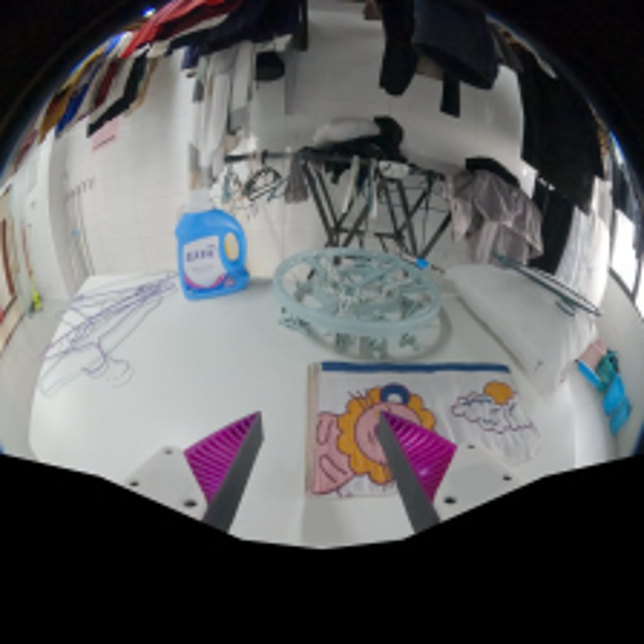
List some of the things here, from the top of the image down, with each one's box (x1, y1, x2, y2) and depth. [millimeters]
- black folding rack: [224, 150, 451, 259]; 1445 mm
- gray shirt: [446, 170, 543, 264]; 791 mm
- blue detergent bottle: [175, 190, 250, 299]; 471 mm
- cartoon print zipper bag: [308, 362, 540, 497]; 305 mm

